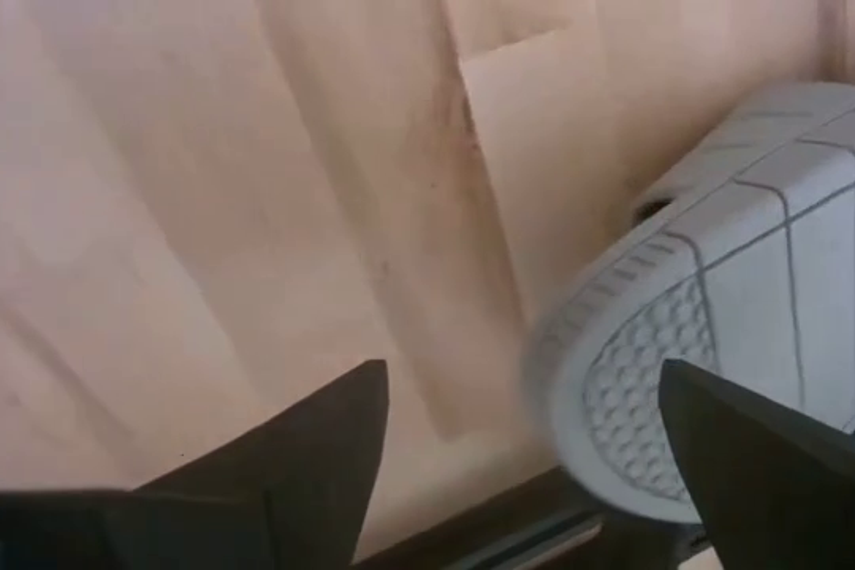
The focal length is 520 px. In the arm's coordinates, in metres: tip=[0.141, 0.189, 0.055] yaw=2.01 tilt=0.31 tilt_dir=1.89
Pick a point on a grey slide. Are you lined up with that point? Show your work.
Grey slide: pixel (798, 277)
Going straight down, the gripper lands at: (451, 266)
Error right in the image ≈ 0.078 m
Error up in the image ≈ 0.011 m (measured parallel to the ground, though from here the point appears below the landing spot)
Image right, in the arm's axes = (cos(yaw), sin(yaw)) = (cos(2.01), sin(2.01)) = (-0.425, 0.905)
Image up, in the arm's axes = (-sin(yaw), cos(yaw)) = (-0.905, -0.425)
Move = error right · image right + error up · image up = 0.078 · (-0.425, 0.905) + 0.011 · (-0.905, -0.425) = (-0.043, 0.066) m
Target = tip + move = (0.141, 0.189) + (-0.043, 0.066) = (0.098, 0.255) m
Distance to move = √((-0.043)² + 0.066²) = 0.079 m
Lined up (within 0.02 m)? 0.079 ≥ 0.02, so no
